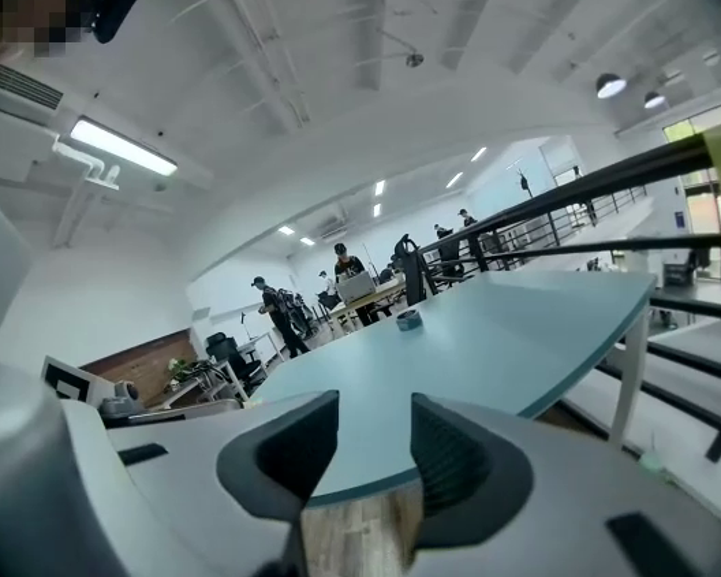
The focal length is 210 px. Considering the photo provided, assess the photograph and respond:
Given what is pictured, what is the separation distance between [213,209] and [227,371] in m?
2.439

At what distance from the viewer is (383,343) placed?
2.261 ft

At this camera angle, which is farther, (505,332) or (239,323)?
(239,323)

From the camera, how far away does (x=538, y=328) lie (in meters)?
0.336

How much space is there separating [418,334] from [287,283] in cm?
515.1

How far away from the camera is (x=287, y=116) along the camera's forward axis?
2.251m

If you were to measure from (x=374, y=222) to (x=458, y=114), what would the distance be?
3.144 metres

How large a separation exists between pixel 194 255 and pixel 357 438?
3710 mm

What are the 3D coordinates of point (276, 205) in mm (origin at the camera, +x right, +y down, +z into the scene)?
(-1176, -1154, 2693)

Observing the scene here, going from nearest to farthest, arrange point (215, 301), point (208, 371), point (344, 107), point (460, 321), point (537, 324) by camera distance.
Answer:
1. point (537, 324)
2. point (460, 321)
3. point (208, 371)
4. point (344, 107)
5. point (215, 301)

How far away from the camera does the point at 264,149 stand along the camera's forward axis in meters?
2.613

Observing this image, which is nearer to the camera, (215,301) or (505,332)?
(505,332)

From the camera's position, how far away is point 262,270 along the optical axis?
513.2 cm

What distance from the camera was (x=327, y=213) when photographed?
5.494 m

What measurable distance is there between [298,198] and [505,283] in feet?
8.943

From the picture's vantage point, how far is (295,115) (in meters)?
2.307

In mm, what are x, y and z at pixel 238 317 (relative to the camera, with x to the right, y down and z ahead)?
(-2616, 611, 4060)

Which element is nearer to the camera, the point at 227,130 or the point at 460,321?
the point at 460,321

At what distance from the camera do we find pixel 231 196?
8.864 feet

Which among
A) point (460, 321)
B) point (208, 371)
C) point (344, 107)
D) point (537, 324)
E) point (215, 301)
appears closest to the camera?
point (537, 324)

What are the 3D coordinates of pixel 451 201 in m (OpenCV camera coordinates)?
(2.437, -2.376, 5.081)

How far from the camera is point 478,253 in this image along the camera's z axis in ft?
4.147

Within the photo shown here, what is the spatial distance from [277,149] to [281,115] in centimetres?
52.0
